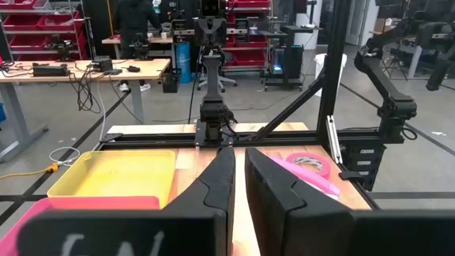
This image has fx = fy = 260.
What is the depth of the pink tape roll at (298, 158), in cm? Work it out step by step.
Real size ≈ 11.5 cm
Opposite edges: (293, 154), (329, 170)
Size in pixels = √((329 − 293)² + (170 − 154)²) = 39 px
Distance = focal length × real size ÷ size in pixels = 260 × 11.5 ÷ 39 = 76.7 cm
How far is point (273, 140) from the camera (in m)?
0.848
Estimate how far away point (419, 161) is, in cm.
221.8
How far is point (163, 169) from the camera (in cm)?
73.3
